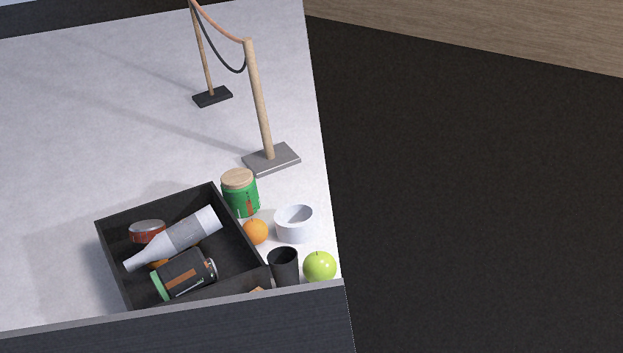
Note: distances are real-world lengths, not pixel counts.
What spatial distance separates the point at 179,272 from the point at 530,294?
1726 mm

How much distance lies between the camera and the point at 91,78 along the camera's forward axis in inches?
127.53

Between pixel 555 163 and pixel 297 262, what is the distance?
89.22 inches

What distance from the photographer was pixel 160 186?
8.584ft

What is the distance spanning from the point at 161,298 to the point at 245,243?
0.803ft

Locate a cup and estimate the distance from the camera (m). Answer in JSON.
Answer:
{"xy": [284, 266], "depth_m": 2.096}

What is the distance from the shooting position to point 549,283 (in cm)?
350.5

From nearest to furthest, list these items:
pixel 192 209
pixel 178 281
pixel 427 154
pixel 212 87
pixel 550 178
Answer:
pixel 178 281 < pixel 192 209 < pixel 212 87 < pixel 550 178 < pixel 427 154

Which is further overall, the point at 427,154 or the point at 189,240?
the point at 427,154

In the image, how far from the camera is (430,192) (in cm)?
408.4

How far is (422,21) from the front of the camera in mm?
5236

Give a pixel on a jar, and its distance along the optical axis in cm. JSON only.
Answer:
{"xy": [182, 274], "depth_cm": 210.2}

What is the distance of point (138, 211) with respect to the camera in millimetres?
2409

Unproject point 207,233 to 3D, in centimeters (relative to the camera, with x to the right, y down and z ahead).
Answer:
(-23.2, 12.7, 224.6)

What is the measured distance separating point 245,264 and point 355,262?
1.536 meters

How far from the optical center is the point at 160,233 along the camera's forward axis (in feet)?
7.349

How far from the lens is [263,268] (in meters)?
2.132

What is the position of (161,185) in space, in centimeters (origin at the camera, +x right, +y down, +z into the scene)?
(-39.2, 2.4, 261.9)

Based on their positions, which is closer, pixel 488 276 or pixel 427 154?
pixel 488 276
